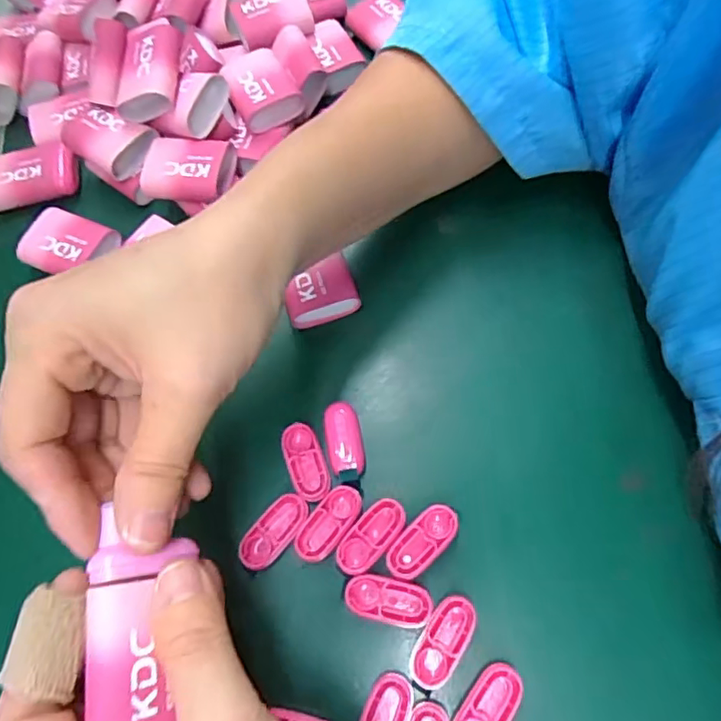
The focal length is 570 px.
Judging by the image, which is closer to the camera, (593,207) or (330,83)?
(593,207)

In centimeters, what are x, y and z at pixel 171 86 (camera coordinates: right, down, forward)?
(-9.4, -13.7, 28.6)

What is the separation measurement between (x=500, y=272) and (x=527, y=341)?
1.49 inches

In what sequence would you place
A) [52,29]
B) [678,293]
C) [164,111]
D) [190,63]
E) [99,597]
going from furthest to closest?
[52,29] → [190,63] → [164,111] → [678,293] → [99,597]

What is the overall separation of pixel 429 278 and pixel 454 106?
0.083 metres

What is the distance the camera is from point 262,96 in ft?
0.998

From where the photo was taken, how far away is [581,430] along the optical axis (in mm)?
255

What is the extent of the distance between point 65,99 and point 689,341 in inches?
13.85

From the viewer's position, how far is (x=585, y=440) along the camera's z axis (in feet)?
0.828

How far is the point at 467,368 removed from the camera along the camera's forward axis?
10.84 inches

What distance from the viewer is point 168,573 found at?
0.167 metres

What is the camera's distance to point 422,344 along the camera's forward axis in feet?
0.924

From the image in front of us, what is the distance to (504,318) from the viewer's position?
28.0 cm

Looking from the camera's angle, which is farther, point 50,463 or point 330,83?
point 330,83

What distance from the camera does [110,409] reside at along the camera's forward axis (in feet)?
0.656

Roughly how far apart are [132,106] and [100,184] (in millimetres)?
51

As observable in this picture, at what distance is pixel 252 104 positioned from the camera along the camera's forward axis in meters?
0.300

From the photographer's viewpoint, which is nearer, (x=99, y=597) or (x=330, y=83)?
(x=99, y=597)

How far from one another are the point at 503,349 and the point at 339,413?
8.6 centimetres

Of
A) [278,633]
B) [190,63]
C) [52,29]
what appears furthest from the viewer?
[52,29]

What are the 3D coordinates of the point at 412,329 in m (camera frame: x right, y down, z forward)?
(0.026, -0.015, 0.284)

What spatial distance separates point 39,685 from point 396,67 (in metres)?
0.242

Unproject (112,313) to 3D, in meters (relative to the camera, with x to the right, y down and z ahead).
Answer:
(-0.071, -0.014, 0.165)
